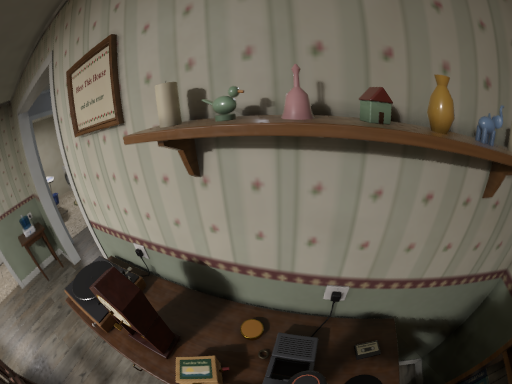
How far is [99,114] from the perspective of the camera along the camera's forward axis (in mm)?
596

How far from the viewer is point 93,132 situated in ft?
2.168

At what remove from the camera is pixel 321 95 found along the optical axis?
398 millimetres

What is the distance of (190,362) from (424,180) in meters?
0.878

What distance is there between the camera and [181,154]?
508mm

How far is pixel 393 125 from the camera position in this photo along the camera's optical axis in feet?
0.983

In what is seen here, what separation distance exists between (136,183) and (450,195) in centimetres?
104.5

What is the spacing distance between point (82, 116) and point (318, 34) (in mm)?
959

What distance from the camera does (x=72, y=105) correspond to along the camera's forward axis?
0.615 m

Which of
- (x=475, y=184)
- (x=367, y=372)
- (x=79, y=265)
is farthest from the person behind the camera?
(x=79, y=265)

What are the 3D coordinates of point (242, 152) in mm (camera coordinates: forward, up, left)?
(515, 101, 35)

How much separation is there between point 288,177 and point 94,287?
63.1cm

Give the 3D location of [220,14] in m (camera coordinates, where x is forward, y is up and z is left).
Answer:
(0.362, 0.437, 0.087)

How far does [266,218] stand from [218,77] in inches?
15.92

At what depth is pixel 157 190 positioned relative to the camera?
67.1 centimetres

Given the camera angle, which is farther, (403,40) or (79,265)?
(79,265)

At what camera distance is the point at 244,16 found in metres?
0.354

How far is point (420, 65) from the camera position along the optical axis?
28.7 cm

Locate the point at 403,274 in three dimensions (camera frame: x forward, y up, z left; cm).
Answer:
(52.9, -28.2, -50.4)

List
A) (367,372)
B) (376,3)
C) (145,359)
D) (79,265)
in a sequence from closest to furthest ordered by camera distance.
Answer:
(376,3) → (367,372) → (145,359) → (79,265)

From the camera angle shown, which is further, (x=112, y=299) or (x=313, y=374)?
(x=112, y=299)

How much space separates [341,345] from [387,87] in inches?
33.07
